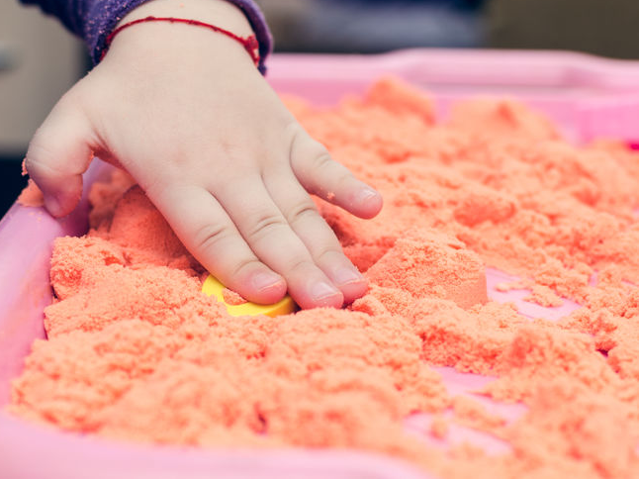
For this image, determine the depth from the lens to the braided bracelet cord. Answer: 396 mm
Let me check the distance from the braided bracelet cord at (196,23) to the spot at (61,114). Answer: 56 mm
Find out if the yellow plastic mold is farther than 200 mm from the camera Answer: Yes
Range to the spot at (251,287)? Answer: 356 mm
